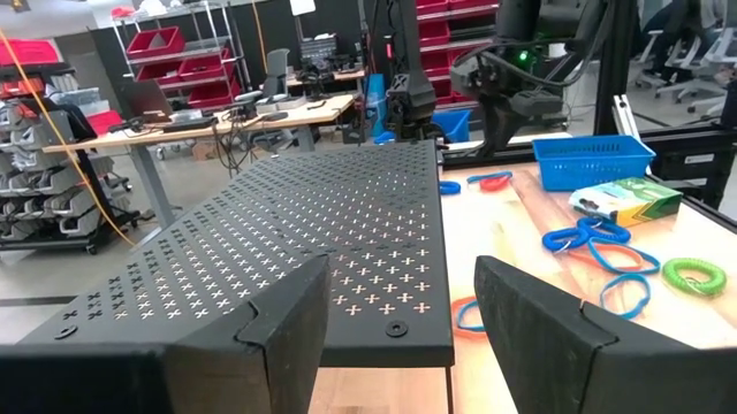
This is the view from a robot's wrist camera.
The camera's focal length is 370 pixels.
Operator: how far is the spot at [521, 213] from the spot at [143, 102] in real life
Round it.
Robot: About 2.7 metres
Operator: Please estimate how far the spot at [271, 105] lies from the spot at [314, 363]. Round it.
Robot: About 2.4 metres
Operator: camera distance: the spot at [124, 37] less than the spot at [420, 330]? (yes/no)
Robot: No
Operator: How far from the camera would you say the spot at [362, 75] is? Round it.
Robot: About 3.5 metres
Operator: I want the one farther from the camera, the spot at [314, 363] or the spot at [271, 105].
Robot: The spot at [271, 105]
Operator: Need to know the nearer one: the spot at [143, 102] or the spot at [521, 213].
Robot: The spot at [521, 213]
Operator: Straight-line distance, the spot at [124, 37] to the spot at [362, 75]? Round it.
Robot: About 2.4 metres
